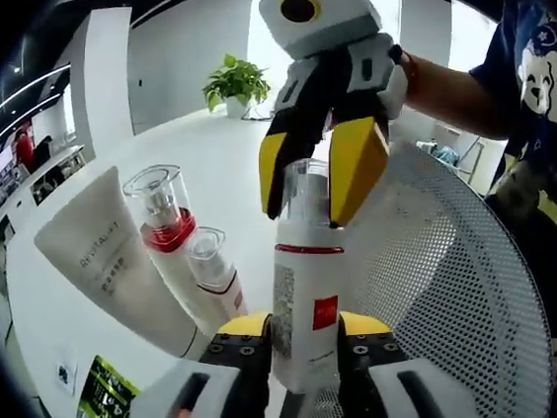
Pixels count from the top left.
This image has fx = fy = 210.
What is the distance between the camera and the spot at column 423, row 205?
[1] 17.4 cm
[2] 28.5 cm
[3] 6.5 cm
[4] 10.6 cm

1

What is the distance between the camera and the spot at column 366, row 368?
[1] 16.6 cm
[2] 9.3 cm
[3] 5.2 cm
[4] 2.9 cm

3

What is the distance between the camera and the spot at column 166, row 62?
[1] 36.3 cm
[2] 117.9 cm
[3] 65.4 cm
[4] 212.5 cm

4

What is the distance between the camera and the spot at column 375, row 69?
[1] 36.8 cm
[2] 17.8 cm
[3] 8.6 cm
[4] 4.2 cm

3

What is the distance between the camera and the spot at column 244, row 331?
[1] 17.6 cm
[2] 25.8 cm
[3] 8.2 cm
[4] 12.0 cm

3

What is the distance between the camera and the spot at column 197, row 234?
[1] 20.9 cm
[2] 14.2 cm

2

